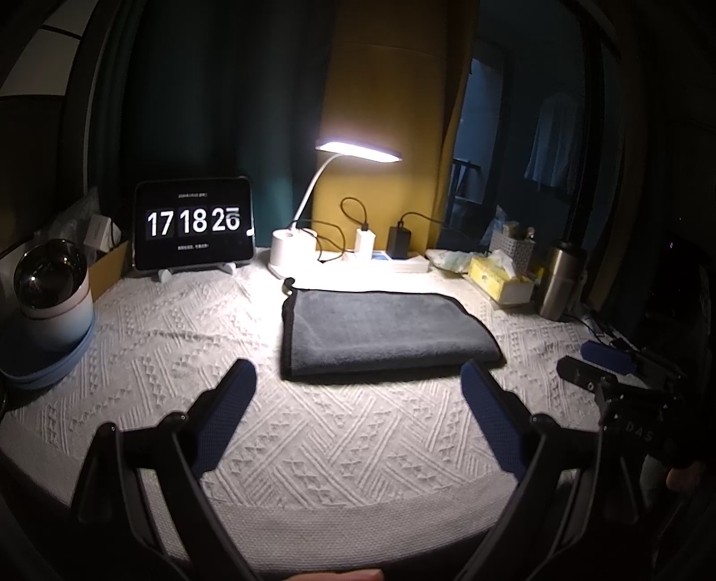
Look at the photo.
Q1. From this vantage point, how far off is the spot at pixel 483,485? A rough figure will do.
A1. ~19 cm.

Q2. Would the spot at pixel 477,218 be farther from the viewpoint than the spot at pixel 335,477?
A2. Yep.

Q3. Which one is deeper in the image, the spot at pixel 414,460 or the spot at pixel 420,343?
A3. The spot at pixel 420,343.

Q4. Relative to the camera, is the spot at pixel 161,359 farther off than the spot at pixel 445,482?
A4. Yep.

